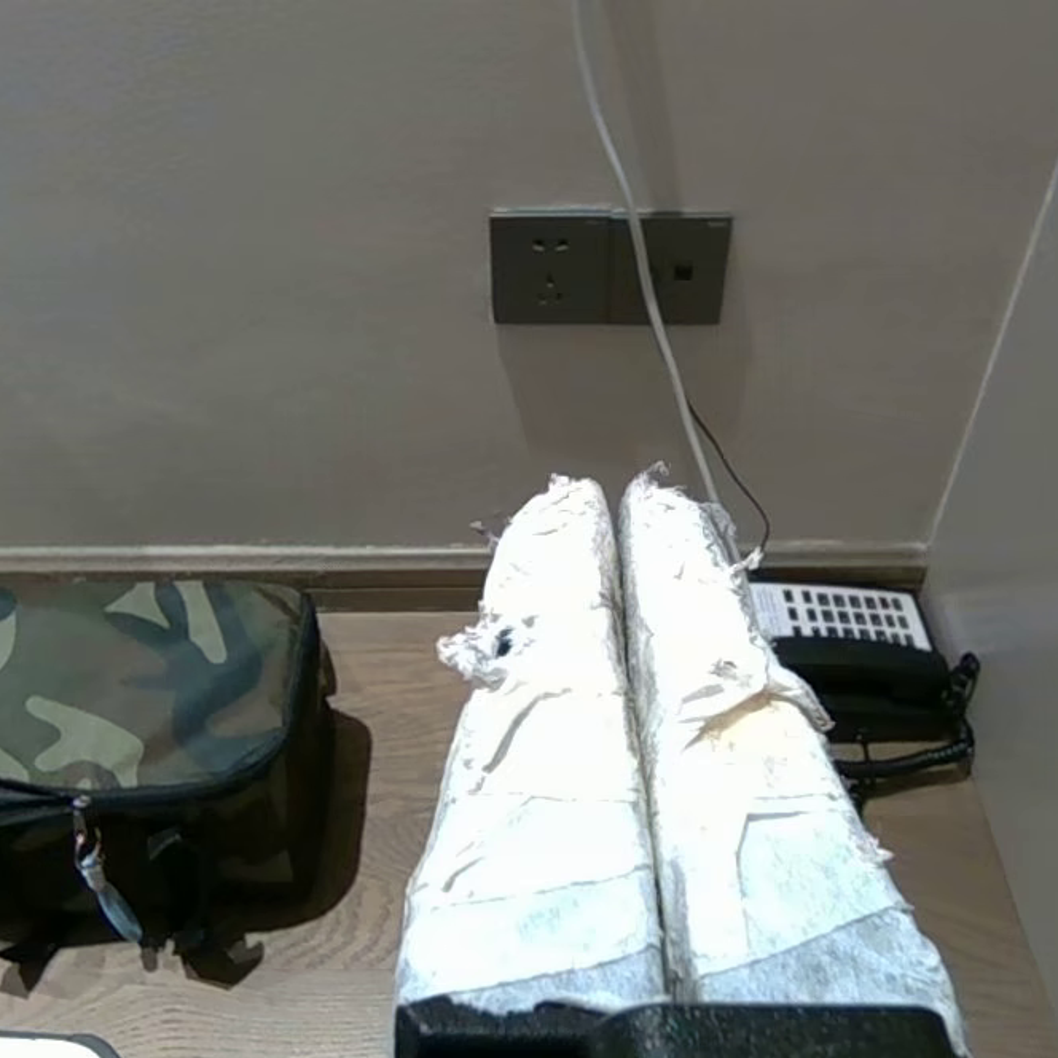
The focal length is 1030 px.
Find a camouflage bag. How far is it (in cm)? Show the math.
Pixel: (75, 684)
Opposite edges: (68, 928), (78, 579)
Span in pixels = √((78 − 68)² + (928 − 579)²) = 349 px
Real span ≈ 26.3 cm
Depth = focal length × real span ÷ span in pixels = 1030 × 26.3 ÷ 349 = 77.6 cm
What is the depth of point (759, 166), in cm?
71.6
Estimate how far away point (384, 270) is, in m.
0.770
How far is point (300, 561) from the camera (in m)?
0.977
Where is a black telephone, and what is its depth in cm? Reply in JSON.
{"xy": [854, 646], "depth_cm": 88.9}
